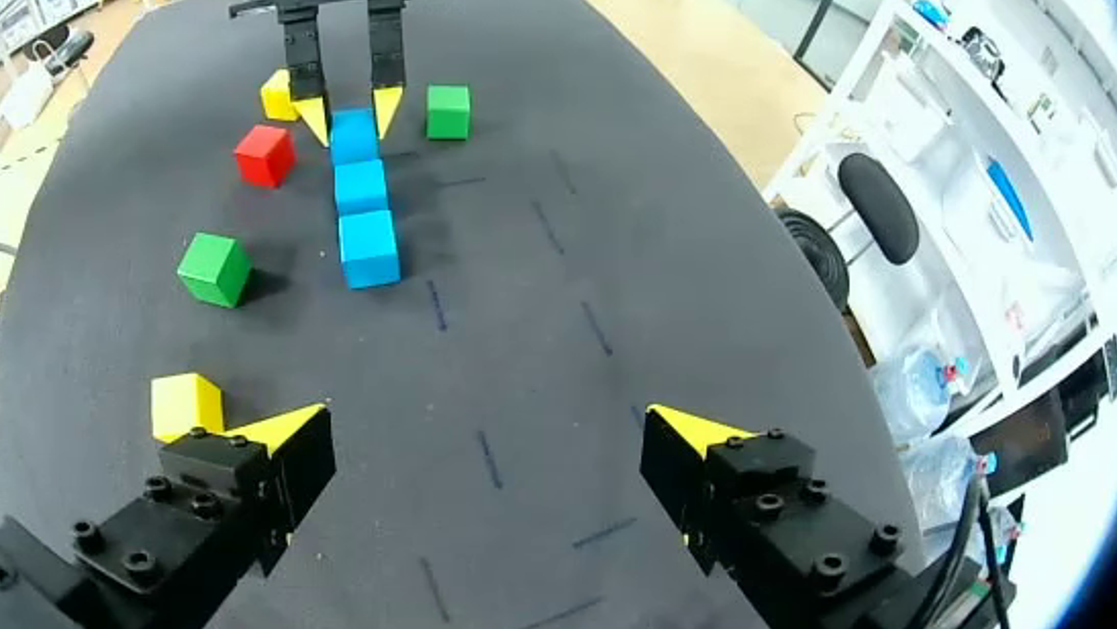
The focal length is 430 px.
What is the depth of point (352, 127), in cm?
25.8
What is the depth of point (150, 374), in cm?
18.3
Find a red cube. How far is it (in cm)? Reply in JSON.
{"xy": [266, 154], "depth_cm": 24.7}
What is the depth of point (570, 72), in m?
0.394
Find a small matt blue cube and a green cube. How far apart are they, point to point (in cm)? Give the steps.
Small matt blue cube: pixel (370, 254), depth ~ 21.6 cm
Green cube: pixel (215, 264), depth ~ 19.8 cm
Gap across the image ~ 8.8 cm
Depth gap = 21.6 - 19.8 = 1.8 cm
Straight-line distance = sqrt(gap across the image**2 + depth gap**2) = sqrt(8.8**2 + 1.8**2) = 9.0 cm
